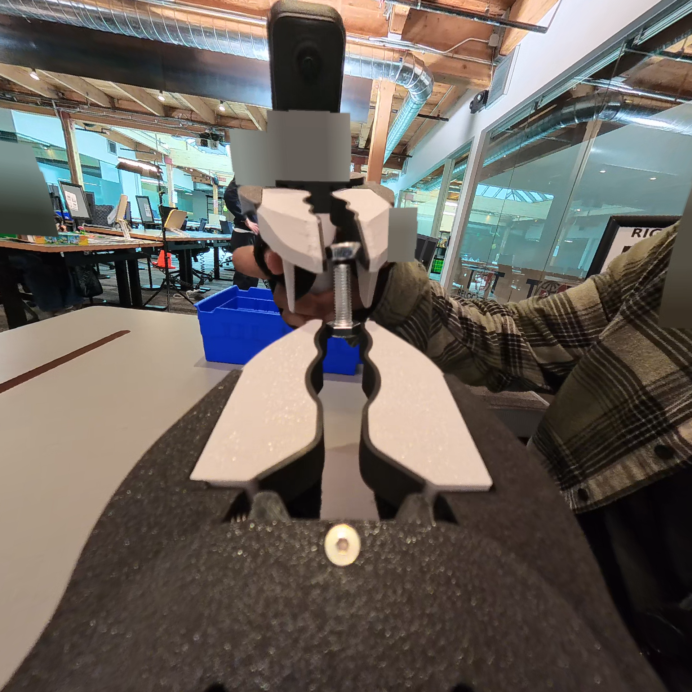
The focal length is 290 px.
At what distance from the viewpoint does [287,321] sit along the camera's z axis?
23.7cm

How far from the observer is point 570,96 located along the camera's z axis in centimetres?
292.1

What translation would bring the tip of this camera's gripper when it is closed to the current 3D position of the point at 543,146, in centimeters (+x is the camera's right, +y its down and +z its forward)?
(229.6, -231.1, 322.8)

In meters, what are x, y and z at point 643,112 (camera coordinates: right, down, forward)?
(2.786, -2.186, 2.715)

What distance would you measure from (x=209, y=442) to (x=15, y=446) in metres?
0.372

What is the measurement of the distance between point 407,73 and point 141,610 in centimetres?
426.0

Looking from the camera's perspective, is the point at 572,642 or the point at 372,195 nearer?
the point at 572,642

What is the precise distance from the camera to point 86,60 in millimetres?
3394

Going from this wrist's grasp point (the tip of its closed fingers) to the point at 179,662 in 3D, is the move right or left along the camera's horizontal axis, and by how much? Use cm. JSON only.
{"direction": "left", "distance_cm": 2.1}

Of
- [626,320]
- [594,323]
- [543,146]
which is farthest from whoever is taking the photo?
[543,146]

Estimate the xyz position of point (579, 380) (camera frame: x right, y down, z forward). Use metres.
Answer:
(0.261, 0.039, 0.324)

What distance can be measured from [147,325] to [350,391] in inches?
19.18

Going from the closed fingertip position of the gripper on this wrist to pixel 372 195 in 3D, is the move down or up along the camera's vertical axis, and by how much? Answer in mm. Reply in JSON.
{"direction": "up", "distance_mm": 78}

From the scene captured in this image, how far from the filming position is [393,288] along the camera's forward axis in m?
0.293

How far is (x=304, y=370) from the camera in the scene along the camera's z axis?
9.5 centimetres

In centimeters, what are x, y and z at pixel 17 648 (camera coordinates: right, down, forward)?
(-17.9, 16.4, 15.8)

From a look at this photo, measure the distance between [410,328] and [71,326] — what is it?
67.1cm

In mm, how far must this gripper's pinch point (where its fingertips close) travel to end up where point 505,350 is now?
313

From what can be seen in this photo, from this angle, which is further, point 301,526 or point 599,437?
point 599,437

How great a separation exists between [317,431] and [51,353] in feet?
2.017

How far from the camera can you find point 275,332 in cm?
48.8

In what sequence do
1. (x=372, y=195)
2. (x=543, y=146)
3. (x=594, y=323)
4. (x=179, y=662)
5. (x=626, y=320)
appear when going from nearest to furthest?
(x=179, y=662)
(x=372, y=195)
(x=626, y=320)
(x=594, y=323)
(x=543, y=146)

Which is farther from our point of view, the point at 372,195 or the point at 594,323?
the point at 594,323

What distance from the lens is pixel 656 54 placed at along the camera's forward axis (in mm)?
2335

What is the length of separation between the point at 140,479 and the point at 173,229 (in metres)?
4.027

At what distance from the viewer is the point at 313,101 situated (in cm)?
18.5

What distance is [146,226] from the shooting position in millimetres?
3792
